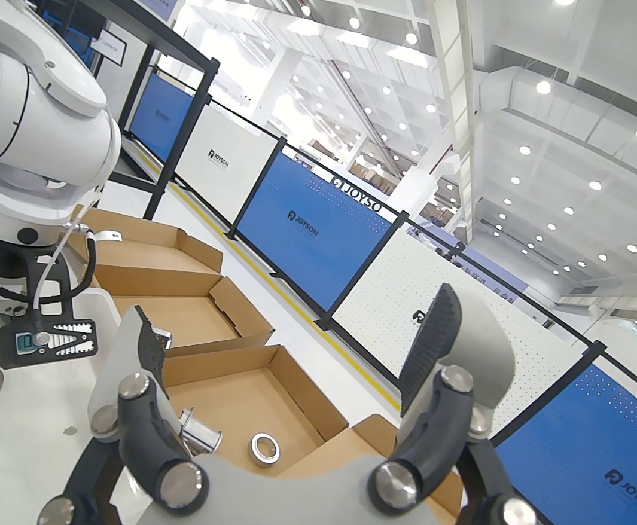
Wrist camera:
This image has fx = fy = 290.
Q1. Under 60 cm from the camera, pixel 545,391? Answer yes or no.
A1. no

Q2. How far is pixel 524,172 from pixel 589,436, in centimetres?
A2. about 473.8 cm

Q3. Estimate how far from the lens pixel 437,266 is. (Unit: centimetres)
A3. about 94.1 cm

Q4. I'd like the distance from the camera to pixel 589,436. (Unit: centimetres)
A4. about 69.2 cm

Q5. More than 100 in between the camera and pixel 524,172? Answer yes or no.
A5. yes

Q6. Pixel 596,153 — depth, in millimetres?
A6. about 3148 mm

